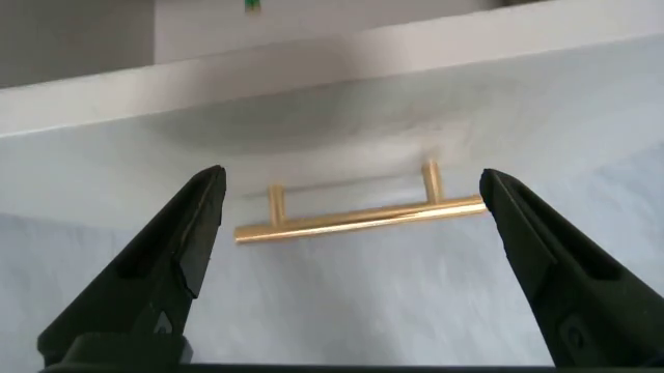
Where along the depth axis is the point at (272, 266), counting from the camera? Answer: Roughly 30.9cm.
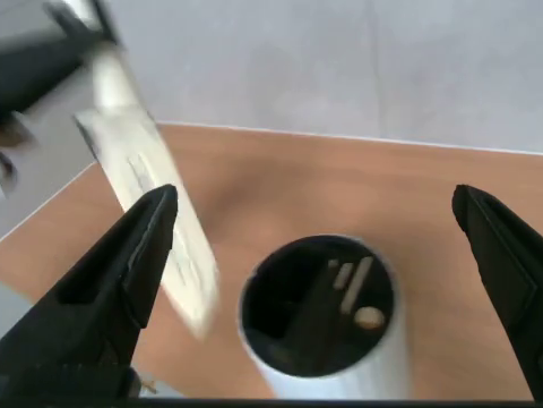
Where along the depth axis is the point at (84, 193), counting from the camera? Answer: Roughly 105.1cm.
